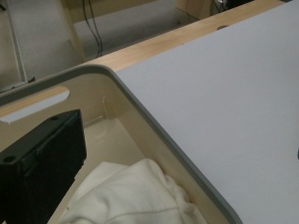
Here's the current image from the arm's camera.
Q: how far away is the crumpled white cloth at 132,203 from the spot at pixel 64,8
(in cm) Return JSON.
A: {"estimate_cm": 159.2}
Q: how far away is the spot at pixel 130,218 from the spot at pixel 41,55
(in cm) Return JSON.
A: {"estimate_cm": 220.5}
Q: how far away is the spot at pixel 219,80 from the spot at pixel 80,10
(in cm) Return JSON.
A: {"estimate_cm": 139.4}
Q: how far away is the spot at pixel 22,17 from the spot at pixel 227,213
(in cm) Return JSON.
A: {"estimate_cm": 328.0}
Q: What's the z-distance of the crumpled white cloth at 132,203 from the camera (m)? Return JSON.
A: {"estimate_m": 0.161}
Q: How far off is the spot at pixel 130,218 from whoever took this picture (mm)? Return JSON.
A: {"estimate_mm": 149}
